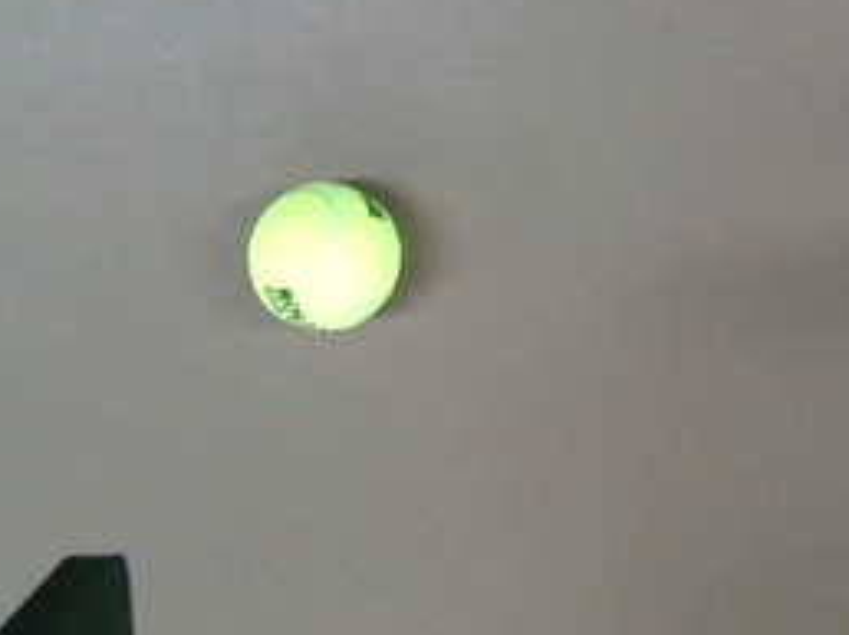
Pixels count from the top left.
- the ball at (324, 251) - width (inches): 3
